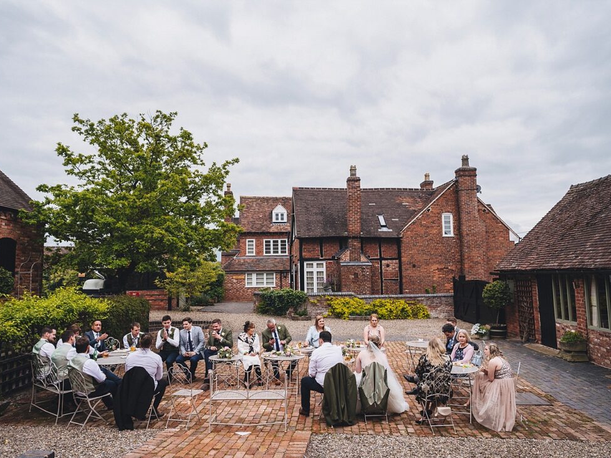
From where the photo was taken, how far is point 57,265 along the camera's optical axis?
53.3 feet

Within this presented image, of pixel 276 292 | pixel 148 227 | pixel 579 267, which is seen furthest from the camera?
pixel 276 292

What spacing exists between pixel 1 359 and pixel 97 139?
11.7 meters

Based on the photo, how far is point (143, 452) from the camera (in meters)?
5.27

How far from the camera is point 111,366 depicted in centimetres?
884

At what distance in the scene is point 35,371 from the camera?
7541 millimetres

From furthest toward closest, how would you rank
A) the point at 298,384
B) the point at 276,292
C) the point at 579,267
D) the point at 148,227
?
the point at 276,292, the point at 148,227, the point at 579,267, the point at 298,384

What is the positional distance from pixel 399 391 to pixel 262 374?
3671mm

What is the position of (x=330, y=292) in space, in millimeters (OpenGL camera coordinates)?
(1384, -3607, -22608)

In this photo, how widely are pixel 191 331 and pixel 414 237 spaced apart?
59.4 ft

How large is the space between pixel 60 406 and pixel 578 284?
12957 millimetres

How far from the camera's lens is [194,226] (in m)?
16.9

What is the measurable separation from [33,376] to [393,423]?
22.3 feet

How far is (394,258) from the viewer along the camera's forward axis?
24877 millimetres

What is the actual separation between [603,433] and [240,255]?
99.8 feet

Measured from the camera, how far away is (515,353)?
12.3 meters

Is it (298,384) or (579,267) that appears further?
(579,267)

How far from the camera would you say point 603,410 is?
723 centimetres

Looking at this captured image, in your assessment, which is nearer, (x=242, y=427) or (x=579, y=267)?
(x=242, y=427)

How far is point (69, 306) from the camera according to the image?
9258 mm

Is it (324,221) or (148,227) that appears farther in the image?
(324,221)

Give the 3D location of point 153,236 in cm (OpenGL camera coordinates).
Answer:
(-577, -29, -1497)

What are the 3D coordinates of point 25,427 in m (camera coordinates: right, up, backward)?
(-4.60, -3.26, -6.43)
